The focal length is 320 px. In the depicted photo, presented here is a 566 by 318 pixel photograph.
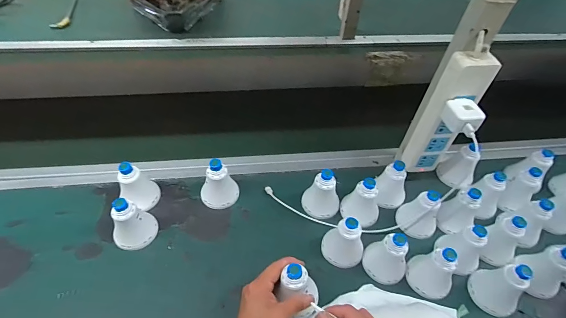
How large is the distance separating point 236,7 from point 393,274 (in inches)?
37.11

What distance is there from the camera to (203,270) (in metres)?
0.482

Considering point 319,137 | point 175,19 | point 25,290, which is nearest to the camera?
point 25,290

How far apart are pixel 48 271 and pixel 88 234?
0.231ft

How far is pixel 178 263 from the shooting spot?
491 mm

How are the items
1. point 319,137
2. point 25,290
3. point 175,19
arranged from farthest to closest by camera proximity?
point 175,19, point 319,137, point 25,290

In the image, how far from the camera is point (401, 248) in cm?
44.5

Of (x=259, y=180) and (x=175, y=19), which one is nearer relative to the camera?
(x=259, y=180)

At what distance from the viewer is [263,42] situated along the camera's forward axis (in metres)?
0.951

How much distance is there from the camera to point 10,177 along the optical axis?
0.576 meters

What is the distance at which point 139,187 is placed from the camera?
55.9 centimetres

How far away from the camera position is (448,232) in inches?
21.11

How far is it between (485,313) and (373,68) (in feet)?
1.786

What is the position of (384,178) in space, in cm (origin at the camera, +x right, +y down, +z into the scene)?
(17.3, 3.3, 54.9)

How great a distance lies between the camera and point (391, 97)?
815 millimetres

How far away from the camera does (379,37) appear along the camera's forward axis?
0.974 meters

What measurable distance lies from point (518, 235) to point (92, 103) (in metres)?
0.920

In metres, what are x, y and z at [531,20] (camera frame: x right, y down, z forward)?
(0.947, -0.527, 1.228)

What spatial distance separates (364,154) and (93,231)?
51.0 cm

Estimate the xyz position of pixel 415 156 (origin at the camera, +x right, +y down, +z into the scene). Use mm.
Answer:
(229, -5, 557)

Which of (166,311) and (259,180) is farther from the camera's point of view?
(259,180)

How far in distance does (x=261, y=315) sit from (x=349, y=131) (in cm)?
47.2

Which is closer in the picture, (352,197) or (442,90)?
(442,90)
